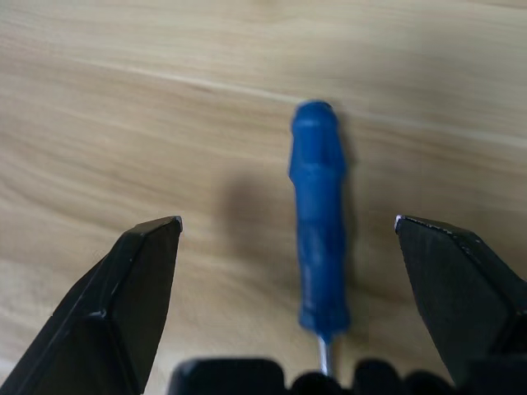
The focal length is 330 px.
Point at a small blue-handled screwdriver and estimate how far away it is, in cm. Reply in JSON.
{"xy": [317, 166], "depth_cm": 12.0}
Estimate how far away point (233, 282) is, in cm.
13.0
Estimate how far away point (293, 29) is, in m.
0.160
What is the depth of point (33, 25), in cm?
18.6
